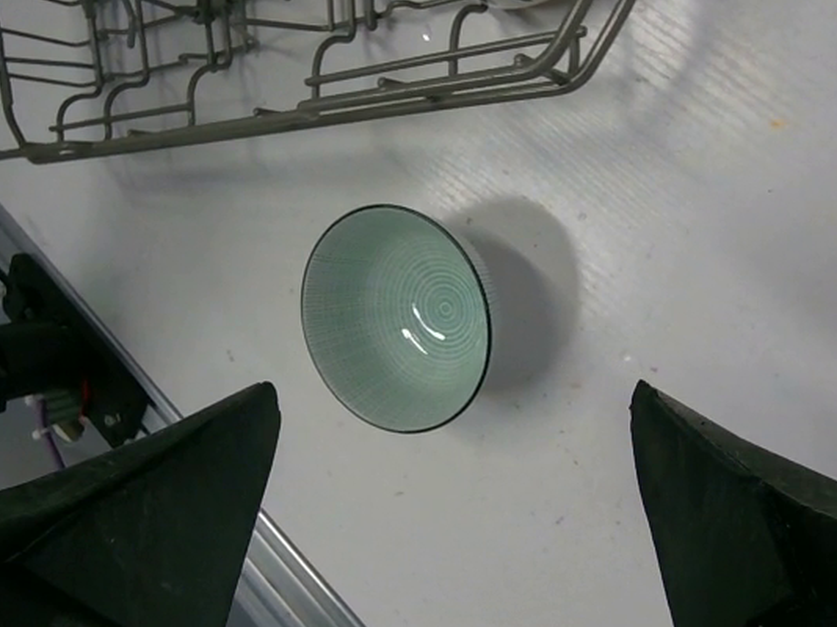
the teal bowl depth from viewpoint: 34.9 cm
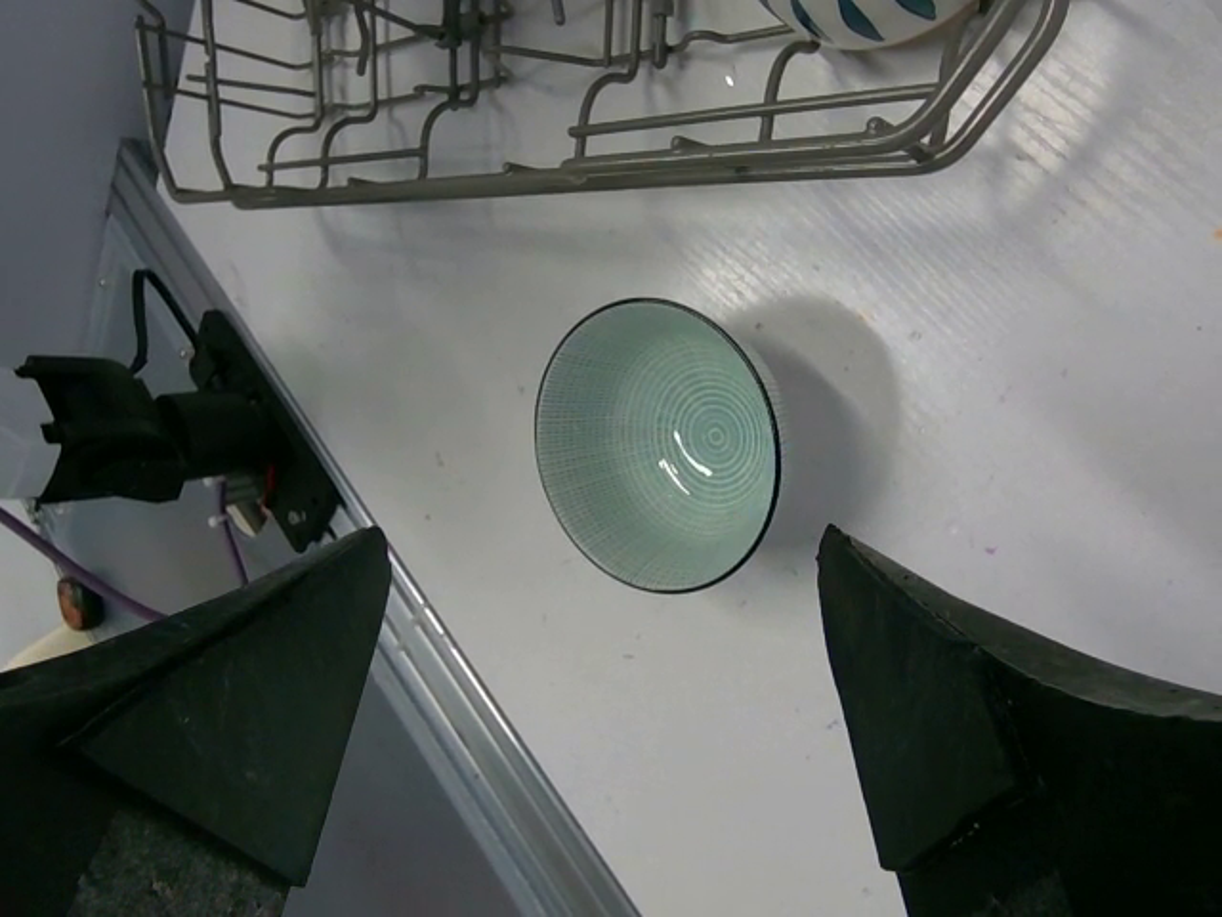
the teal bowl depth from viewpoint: 32.8 cm
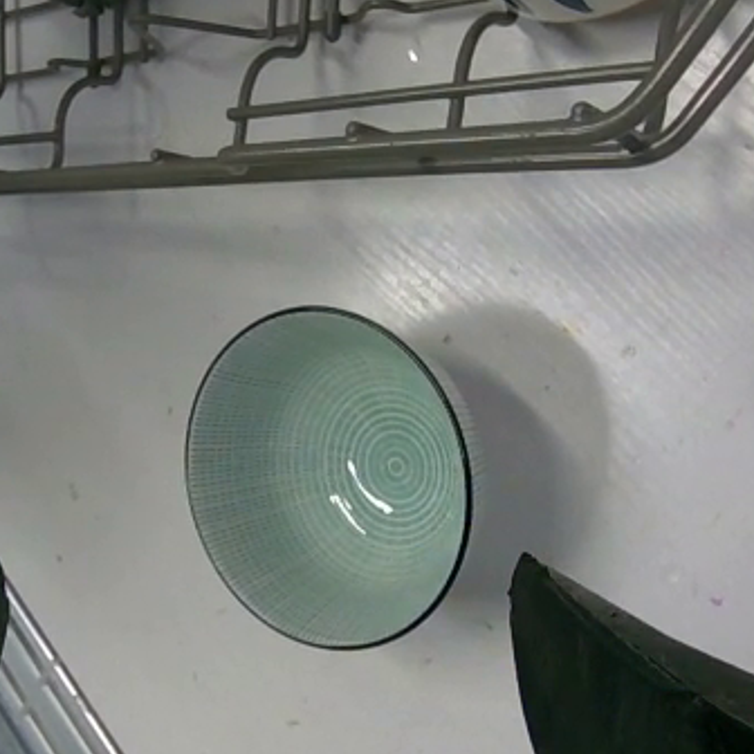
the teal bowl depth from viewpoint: 33.3 cm
